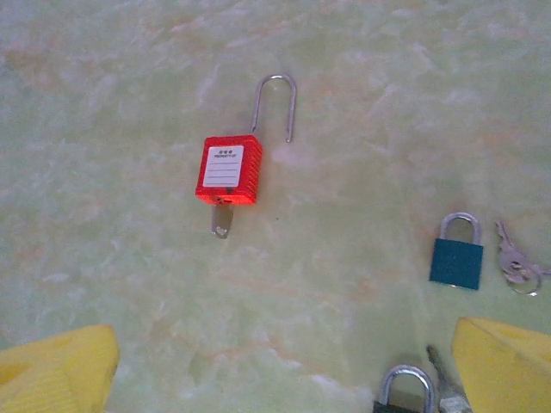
### Please report the distance between the lens and the spot at (485, 241).
Approx. 18.7 centimeters

### How far is it from the red padlock at (227, 169) over to the spot at (221, 361)?
Approx. 12.6 centimeters

### dist the spot at (473, 131) to the blue padlock at (455, 261)?
Approx. 8.4 centimeters

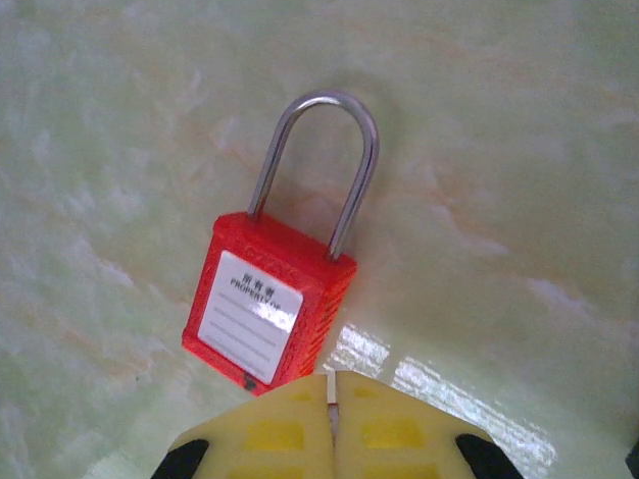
### Please report the distance between the lens and the spot at (239, 275).
Approx. 11.0 centimeters

### How far is it from the spot at (239, 275) over to the spot at (578, 400)?
Approx. 9.4 centimeters

### dist the red padlock at (268, 315) to the spot at (411, 423)?
Approx. 5.1 centimeters

